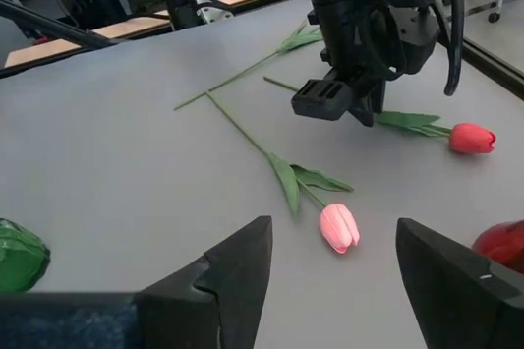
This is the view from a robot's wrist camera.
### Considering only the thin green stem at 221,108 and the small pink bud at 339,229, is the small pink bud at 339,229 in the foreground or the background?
the foreground

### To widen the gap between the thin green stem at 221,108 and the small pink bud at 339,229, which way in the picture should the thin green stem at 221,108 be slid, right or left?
left

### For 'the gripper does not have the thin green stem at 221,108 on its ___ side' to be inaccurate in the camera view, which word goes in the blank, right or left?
left

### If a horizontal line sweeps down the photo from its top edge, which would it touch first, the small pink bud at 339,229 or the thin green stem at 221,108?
the thin green stem

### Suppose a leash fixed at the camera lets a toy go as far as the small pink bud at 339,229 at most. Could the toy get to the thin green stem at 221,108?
no

